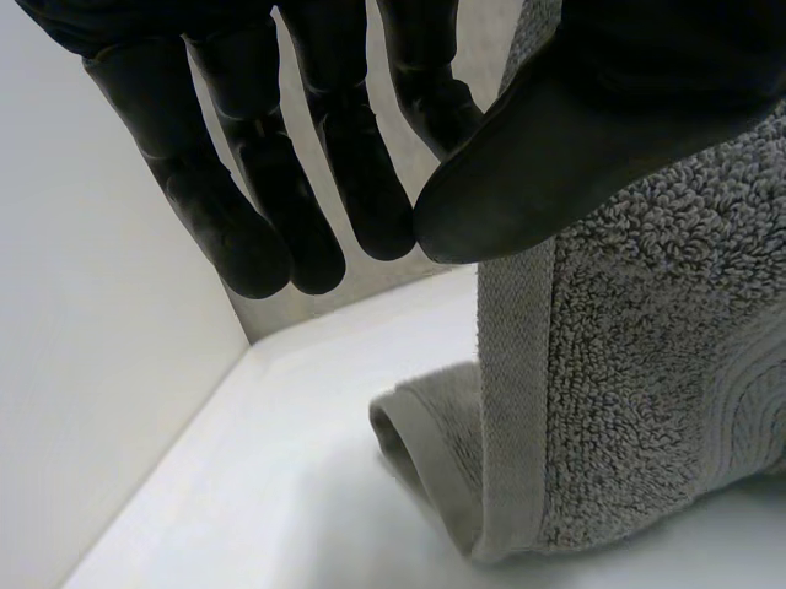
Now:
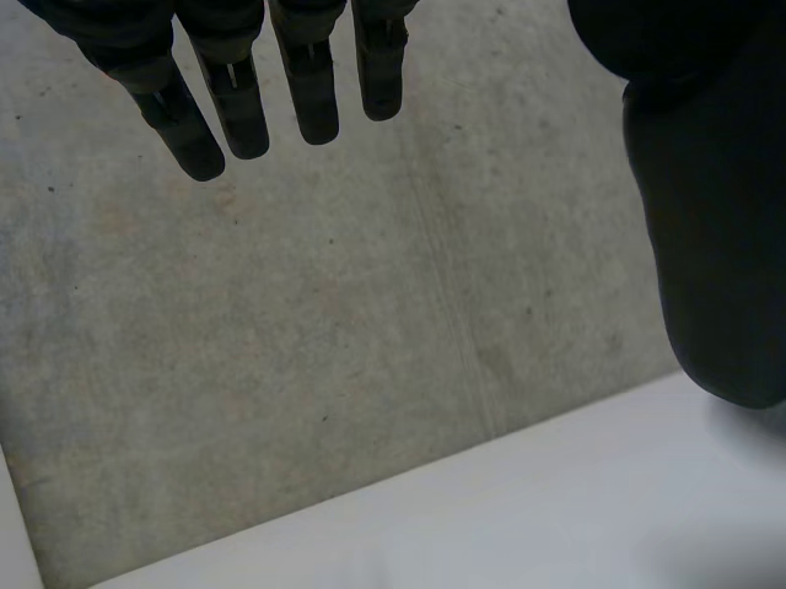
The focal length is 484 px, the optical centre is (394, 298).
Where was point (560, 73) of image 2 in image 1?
out of view
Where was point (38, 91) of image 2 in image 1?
out of view
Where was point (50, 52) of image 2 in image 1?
out of view
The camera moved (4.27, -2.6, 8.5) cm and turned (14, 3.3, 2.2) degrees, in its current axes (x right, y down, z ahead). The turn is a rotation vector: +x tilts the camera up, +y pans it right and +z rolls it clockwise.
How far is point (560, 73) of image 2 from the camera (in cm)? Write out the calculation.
Match in image 1: out of view, so can't triangulate
Depth ≈ 69.5 cm
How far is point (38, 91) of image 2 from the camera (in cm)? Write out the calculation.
Match in image 1: out of view, so can't triangulate
Depth ≈ 58.9 cm
